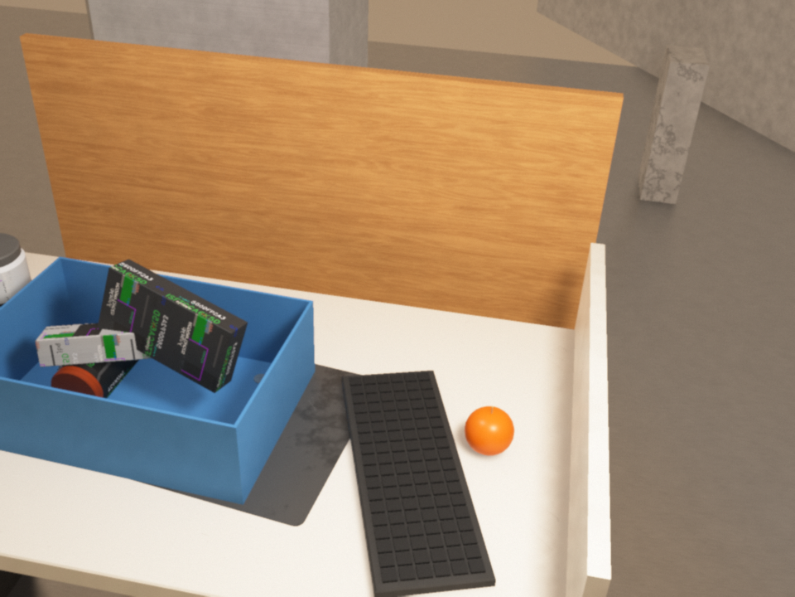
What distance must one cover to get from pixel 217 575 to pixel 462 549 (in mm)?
266

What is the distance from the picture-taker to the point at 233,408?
3.671 ft

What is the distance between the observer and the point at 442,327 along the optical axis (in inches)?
51.05

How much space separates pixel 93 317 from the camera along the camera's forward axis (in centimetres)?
124.0

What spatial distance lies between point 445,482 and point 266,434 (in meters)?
0.225

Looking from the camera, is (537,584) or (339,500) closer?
(537,584)

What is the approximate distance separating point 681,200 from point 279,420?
116.74 inches

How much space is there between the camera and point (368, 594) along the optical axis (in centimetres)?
88.8

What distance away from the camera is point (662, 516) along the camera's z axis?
2132 mm

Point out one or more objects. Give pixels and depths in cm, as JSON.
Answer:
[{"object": "keyboard", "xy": [412, 487], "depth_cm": 99.3}]

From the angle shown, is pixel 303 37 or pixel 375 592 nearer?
pixel 375 592

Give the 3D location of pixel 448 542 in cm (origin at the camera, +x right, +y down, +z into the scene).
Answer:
(5.6, 26.8, 92.7)

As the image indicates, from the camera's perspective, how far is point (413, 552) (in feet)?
3.000

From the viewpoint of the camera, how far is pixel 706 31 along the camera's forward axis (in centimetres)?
453.0

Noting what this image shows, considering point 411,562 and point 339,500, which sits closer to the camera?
point 411,562

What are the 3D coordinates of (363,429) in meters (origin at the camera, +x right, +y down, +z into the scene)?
(-0.044, 0.166, 1.074)

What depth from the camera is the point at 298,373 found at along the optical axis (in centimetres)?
111.7

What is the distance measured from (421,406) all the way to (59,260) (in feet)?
1.811
